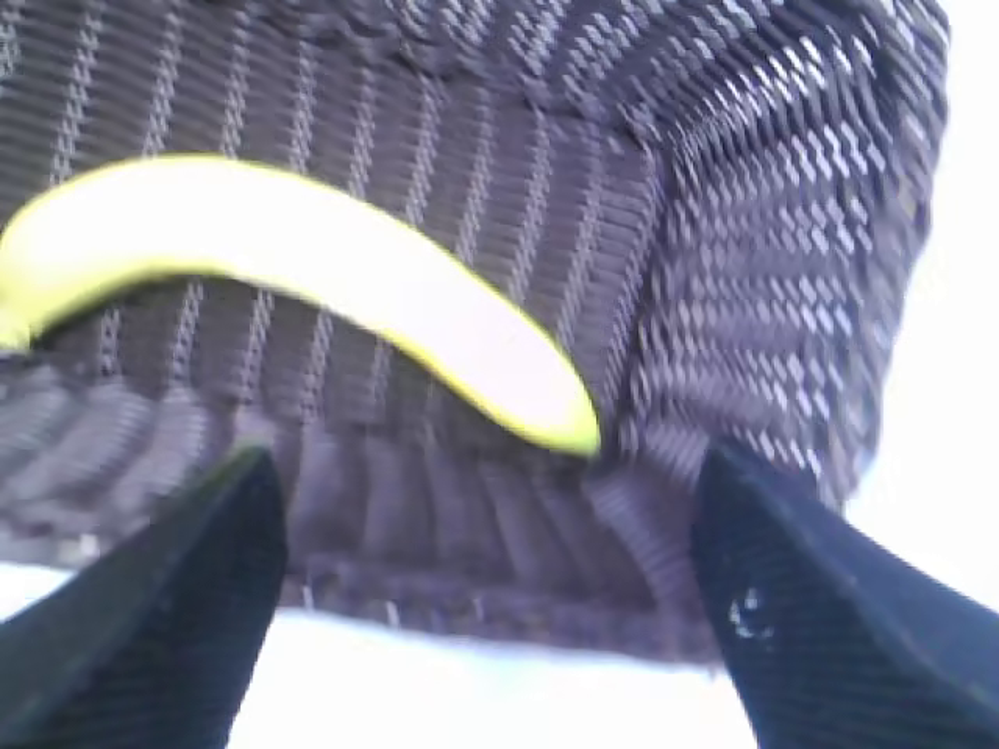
lateral offset of the basket at (692, 180) from the gripper fingers, in centimetres? Tell me briefly. -> 7.0 cm right.
Is the banana at (144, 219) leftward or rightward of the gripper? Tell me briefly. -> That's left.
How far forward must the end effector still travel before its fingertips come level with the banana at (144, 219), in centimetres? Tell me briefly. -> Something like 13.6 cm.
